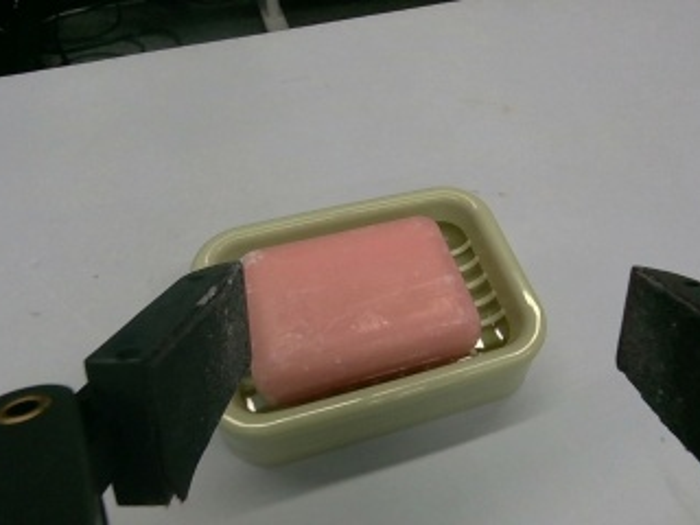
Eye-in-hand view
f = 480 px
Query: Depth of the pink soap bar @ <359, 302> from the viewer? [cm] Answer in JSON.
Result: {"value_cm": 15.8}
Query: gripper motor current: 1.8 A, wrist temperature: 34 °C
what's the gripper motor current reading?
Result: the gripper motor current is 1.8 A.
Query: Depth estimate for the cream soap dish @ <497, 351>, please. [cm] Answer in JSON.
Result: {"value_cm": 16.2}
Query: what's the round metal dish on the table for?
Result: it's rectangular, not round, and looks like a plastic soap dish
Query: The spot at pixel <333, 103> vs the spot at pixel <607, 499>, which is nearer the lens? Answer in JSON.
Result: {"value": "spot at pixel <607, 499>"}
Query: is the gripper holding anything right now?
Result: no, its jaws are open
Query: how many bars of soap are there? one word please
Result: one
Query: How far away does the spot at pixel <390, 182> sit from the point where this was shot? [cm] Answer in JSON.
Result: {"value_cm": 25.0}
